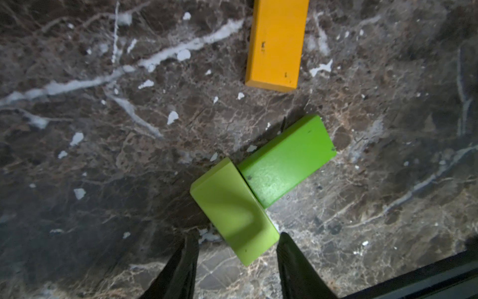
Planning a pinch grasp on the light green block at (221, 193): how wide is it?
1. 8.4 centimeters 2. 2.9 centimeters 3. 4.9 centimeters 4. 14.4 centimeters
2.
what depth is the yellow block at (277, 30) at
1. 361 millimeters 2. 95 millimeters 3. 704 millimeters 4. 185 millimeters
2.
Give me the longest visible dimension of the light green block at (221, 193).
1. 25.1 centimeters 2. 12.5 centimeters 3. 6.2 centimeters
3.
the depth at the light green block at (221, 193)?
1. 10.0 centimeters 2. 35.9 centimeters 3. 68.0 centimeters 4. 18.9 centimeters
1.
